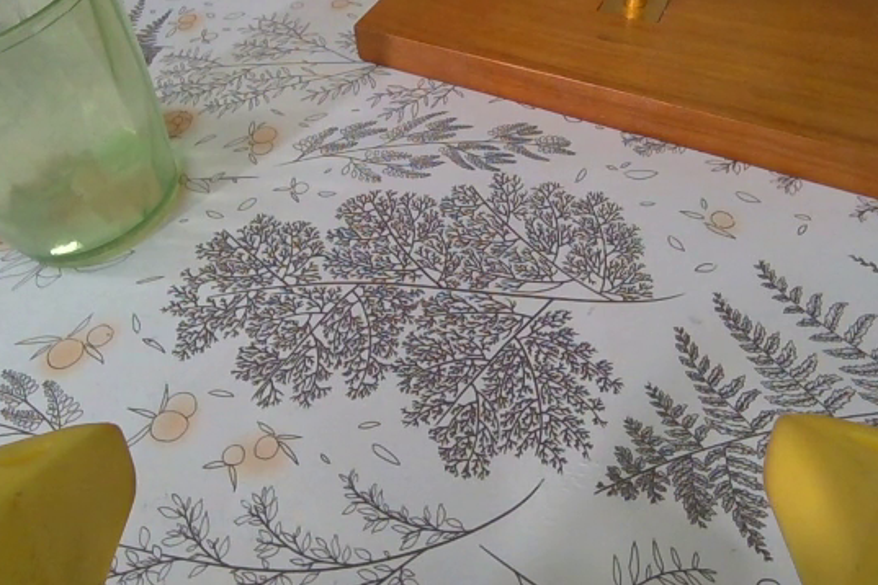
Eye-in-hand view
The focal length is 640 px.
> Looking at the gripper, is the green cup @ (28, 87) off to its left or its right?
left
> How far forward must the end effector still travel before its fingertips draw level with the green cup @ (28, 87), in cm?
9.5
